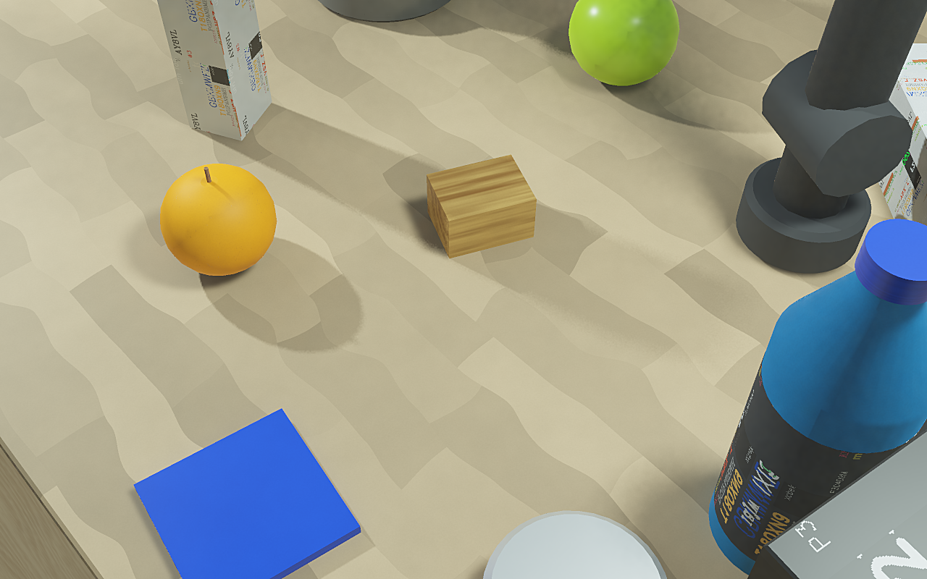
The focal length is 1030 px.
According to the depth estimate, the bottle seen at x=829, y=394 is 38.9 centimetres from the camera.
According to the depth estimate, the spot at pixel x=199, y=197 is 58.2 centimetres from the camera.
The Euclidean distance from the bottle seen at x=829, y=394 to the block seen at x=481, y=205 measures 27.7 centimetres.
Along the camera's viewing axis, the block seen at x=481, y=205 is 61.7 centimetres out.
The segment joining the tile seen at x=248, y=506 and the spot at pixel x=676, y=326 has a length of 26.2 centimetres.
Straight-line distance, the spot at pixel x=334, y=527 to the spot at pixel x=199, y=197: 20.5 centimetres.
